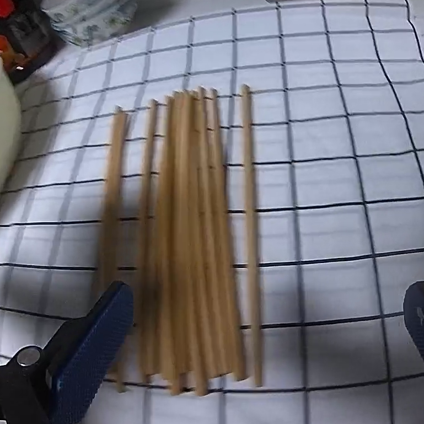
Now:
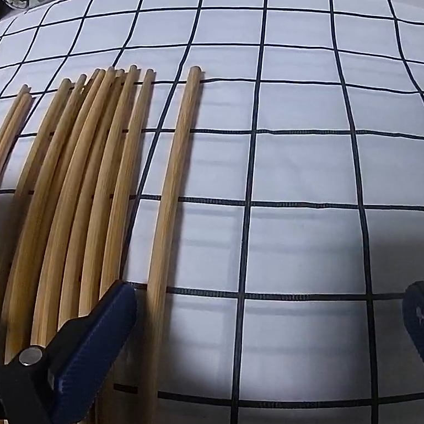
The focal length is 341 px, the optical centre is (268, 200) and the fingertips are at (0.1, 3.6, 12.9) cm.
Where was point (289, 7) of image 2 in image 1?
[297, 33]
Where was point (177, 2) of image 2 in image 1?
[217, 36]
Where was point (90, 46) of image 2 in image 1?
[160, 73]
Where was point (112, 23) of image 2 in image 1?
[172, 56]
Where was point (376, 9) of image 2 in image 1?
[358, 25]
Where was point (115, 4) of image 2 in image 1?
[170, 40]
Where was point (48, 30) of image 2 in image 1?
[120, 63]
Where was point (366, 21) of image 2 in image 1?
[351, 35]
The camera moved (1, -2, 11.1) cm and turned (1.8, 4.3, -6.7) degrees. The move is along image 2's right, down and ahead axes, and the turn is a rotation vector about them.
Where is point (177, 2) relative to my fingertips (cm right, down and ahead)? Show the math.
Match in image 1: (217, 36)
Lens distortion: too large to triangulate
Depth ≈ 21.4 cm
Right of the camera ≈ -6.7 cm
Down from the camera ≈ -14.6 cm
Offset = (right, down, depth) − fingertips = (-6.7, -14.6, 21.4) − (0.1, 3.6, 12.9) = (-6.8, -18.2, 8.5) cm
Would the fingertips close on that exact spot? no
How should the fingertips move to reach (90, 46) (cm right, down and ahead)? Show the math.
Match in image 1: (160, 73)
Lens distortion: too large to triangulate
Depth ≈ 20.4 cm
Right of the camera ≈ -12.9 cm
Down from the camera ≈ -11.2 cm
Offset = (right, down, depth) − fingertips = (-12.9, -11.2, 20.4) − (0.1, 3.6, 12.9) = (-13.0, -14.8, 7.5) cm
Would the fingertips close on that exact spot? no
